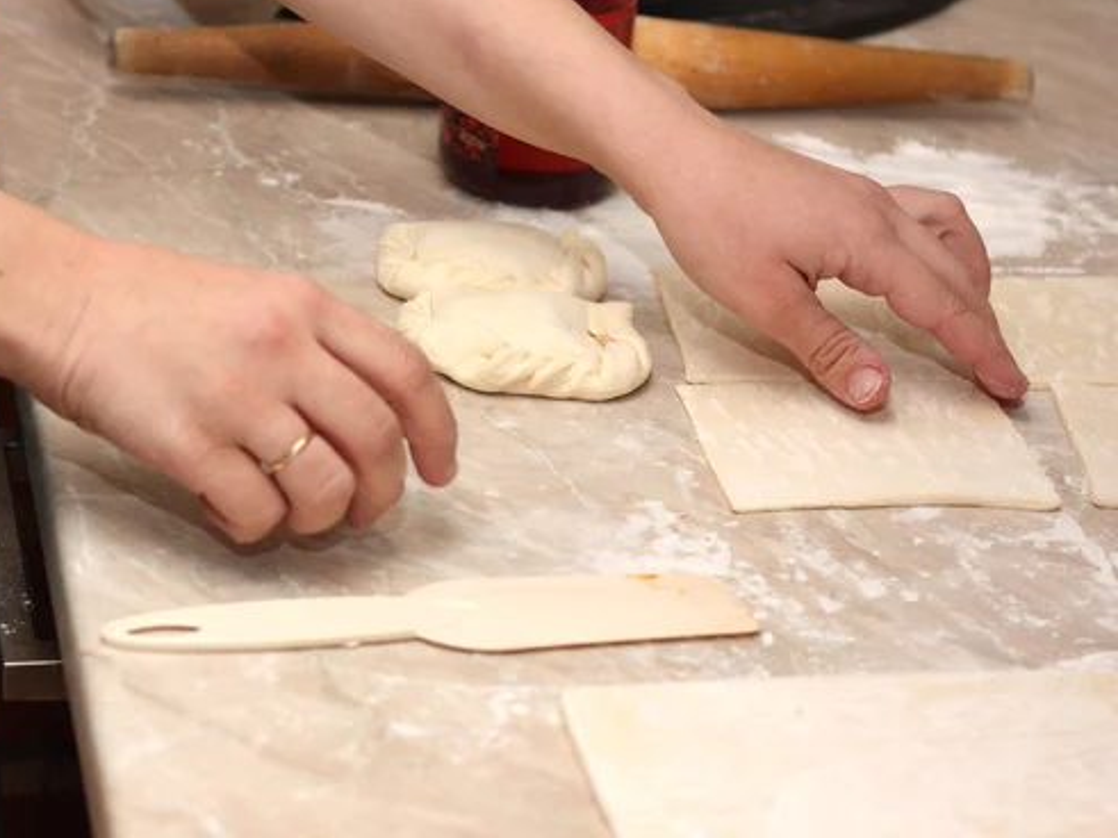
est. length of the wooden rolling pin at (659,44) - 44.0 cm
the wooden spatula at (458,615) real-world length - 22.6 cm
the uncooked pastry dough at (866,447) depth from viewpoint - 103.2 cm
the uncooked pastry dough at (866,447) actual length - 13.4 cm
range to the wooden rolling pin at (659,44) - 124.3 cm
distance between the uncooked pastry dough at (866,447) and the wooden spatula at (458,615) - 20.7 cm
